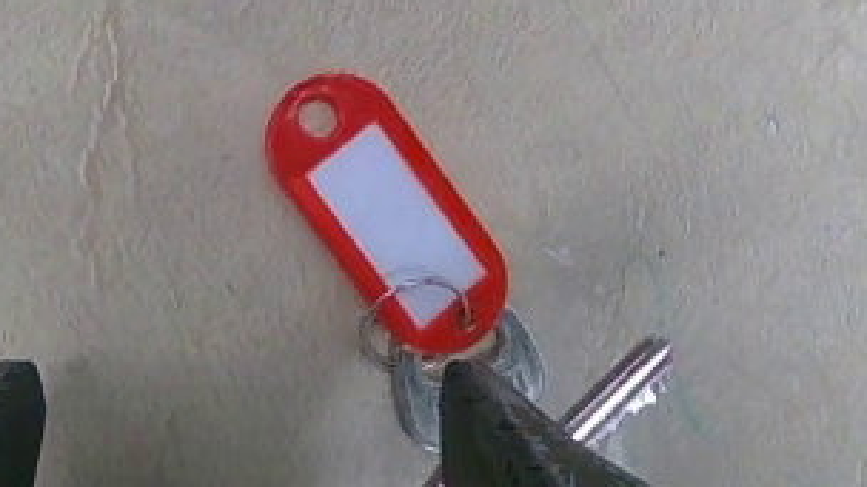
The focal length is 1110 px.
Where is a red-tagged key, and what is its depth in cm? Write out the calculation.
Position in the image: (352, 163)
Endpoints: (295, 86), (480, 339)
Apparent size = √((480 − 295)² + (339 − 86)²) = 313 px
Actual size ≈ 4.9 cm
Distance = focal length × actual size ÷ apparent size = 1110 × 4.9 ÷ 313 = 17.4 cm
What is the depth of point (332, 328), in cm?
17.3
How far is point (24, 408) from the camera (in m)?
0.137
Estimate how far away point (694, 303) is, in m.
0.189
